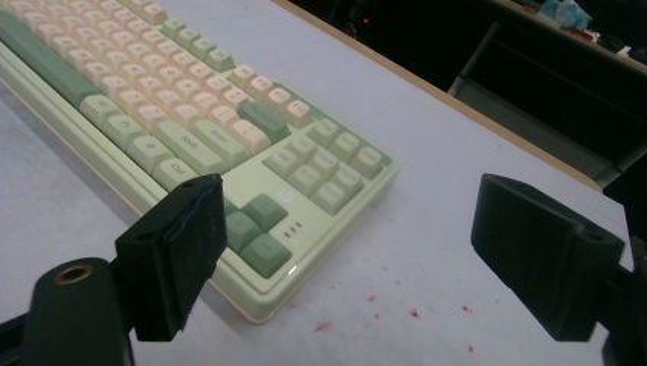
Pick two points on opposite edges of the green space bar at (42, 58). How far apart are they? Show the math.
True span ~ 1.9 cm
Edge pixels: (33, 69), (52, 48)
Span in pixels = sqrt((52 - 33)**2 + (69 - 48)**2) = 28 px
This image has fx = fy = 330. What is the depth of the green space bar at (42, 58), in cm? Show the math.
Distance from the camera = focal length * true span / span in pixels = 330 * 1.9 / 28 = 22.4 cm
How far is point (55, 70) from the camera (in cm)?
20.9
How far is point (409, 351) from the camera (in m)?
0.180
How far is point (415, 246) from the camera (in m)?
0.240
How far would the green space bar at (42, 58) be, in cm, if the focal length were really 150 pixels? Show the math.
Distance from the camera = focal length * true span / span in pixels = 150 * 1.9 / 28 = 10.2 cm
